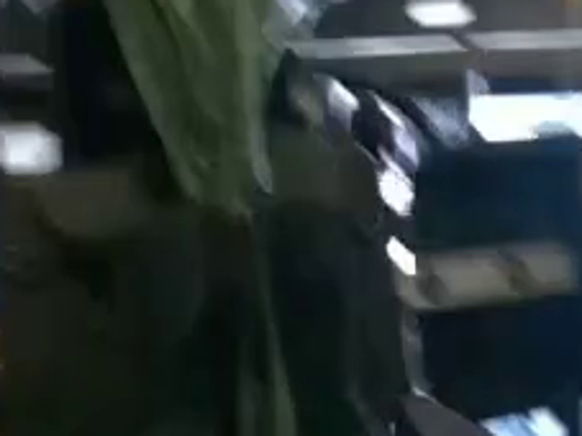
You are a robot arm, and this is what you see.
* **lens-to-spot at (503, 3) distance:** 176.8in
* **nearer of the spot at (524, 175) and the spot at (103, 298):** the spot at (103, 298)
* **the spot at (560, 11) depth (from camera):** 177.9in
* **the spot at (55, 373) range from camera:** 5.6in
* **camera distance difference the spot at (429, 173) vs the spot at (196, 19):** 2.4in
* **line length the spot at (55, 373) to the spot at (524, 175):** 4.3in
